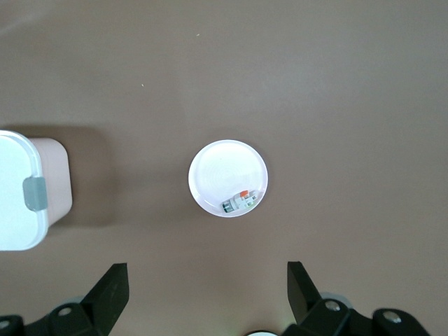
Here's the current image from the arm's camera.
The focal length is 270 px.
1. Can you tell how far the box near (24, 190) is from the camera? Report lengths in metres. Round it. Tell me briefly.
Roughly 0.51 metres from the viewpoint.
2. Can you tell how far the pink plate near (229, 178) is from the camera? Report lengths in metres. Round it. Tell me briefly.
Roughly 0.65 metres from the viewpoint.
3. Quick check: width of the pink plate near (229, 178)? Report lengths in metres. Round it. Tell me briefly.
Looks like 0.19 metres.
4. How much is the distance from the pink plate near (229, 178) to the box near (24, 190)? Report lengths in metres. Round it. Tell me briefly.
Somewhere around 0.41 metres.
